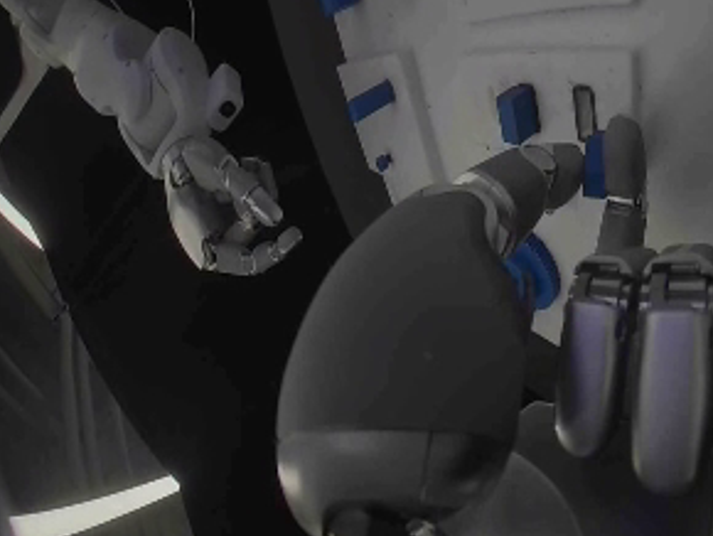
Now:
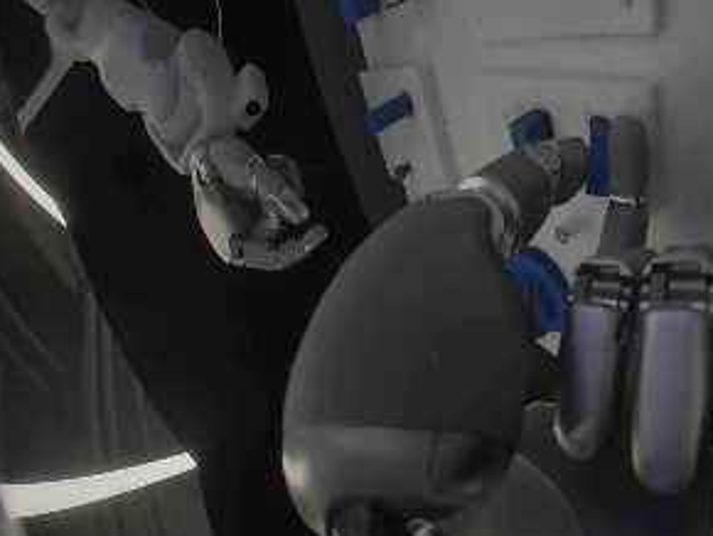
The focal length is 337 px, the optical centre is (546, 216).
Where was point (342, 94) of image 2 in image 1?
[318, 91]
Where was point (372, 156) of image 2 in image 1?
[350, 151]
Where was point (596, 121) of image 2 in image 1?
[579, 90]
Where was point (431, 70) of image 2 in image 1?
[413, 55]
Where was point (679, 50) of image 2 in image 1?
[656, 19]
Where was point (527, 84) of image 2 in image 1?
[511, 60]
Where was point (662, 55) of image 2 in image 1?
[640, 24]
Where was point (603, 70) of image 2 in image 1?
[585, 42]
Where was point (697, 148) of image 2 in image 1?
[674, 110]
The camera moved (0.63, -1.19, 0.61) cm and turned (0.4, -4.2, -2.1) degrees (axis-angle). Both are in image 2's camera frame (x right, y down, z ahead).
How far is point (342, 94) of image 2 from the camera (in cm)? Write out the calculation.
Match in image 1: (318, 91)
Lens distortion: too large to triangulate
Depth ~ 46.6 cm
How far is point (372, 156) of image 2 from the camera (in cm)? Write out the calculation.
Match in image 1: (350, 151)
Lens distortion: too large to triangulate
Depth ~ 47.4 cm
